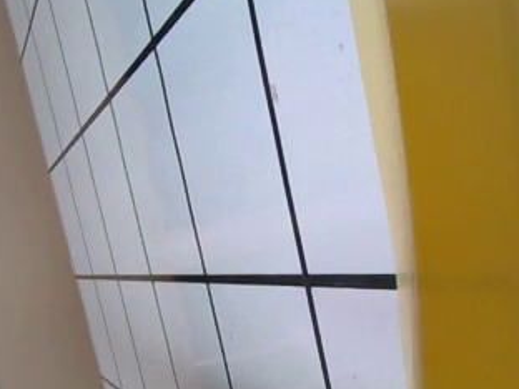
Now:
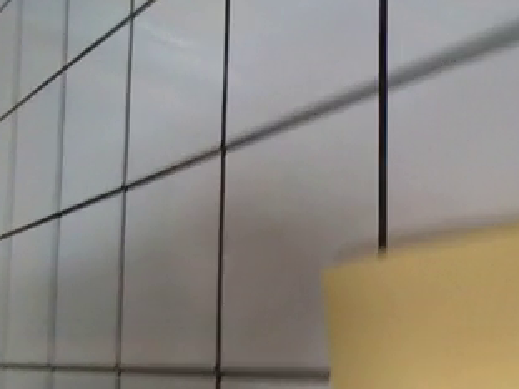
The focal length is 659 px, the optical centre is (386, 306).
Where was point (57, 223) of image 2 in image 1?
[112, 107]
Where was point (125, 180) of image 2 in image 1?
[151, 29]
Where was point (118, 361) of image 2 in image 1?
[203, 269]
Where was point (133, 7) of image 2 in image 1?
out of view
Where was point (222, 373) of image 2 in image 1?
[310, 277]
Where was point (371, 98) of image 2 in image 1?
out of view
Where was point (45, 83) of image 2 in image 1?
out of view
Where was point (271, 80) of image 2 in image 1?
out of view
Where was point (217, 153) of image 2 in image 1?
out of view
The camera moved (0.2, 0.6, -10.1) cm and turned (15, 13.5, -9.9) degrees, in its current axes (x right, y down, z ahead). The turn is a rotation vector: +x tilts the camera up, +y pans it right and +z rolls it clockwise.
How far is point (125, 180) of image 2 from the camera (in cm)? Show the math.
Match in image 1: (151, 29)
Lens distortion: small
Without the rotation = (151, 29) rotated by (-15, -13.5, 9.9) degrees = (26, 148)
Shift in x = 26 - 125 = -99 px
Pixels from centre = 26 - 386 = -360 px
Depth = (focal length * move right - pixels from centre * move ahead) / shift = (659 * 0.2 - (-360) * (-10.1)) / (-99) = (131.8 - 3636) / (-99) = -3504.2 / (-99) = 35.4 cm
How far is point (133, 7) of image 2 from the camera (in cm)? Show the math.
Match in image 1: out of view, so can't triangulate
Depth ~ 36.9 cm
